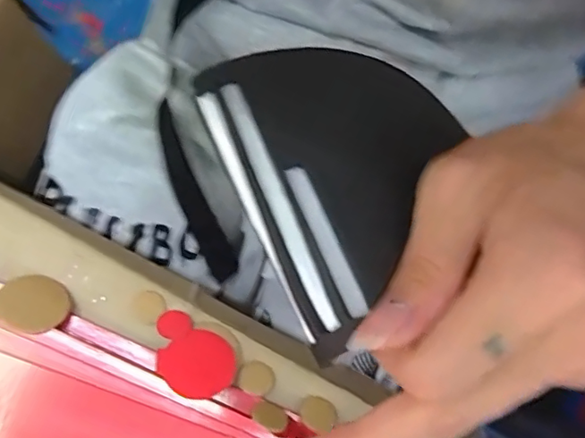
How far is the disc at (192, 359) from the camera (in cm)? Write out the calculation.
Edge pixels: (156, 364), (237, 364)
Actual size ≈ 3.2 cm
Size in pixels = 237 - 156 = 81 px
Focal length ≈ 540 px
Depth = focal length * actual size / size in pixels = 540 * 3.2 / 81 = 21.3 cm
